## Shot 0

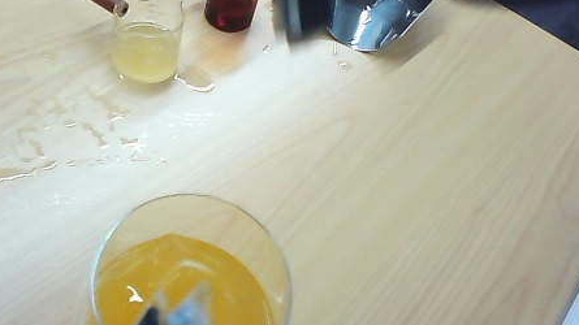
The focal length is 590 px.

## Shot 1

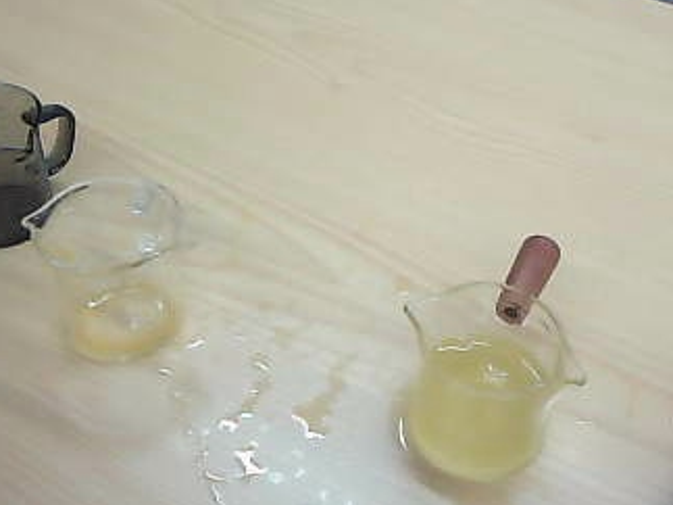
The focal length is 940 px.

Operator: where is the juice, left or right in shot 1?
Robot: right
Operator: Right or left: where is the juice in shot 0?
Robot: left
